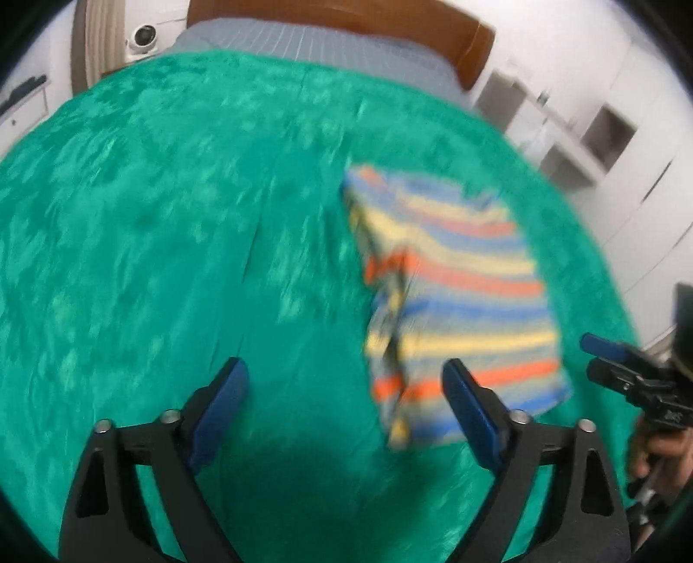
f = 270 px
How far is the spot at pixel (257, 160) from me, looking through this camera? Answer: That's 22.2 centimetres.
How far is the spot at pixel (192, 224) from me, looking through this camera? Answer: That's 16.5 centimetres.
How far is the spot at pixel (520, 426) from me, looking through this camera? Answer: That's 6.1 centimetres.
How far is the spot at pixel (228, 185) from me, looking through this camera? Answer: That's 19.4 centimetres.
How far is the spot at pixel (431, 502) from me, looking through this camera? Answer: That's 10.9 centimetres.
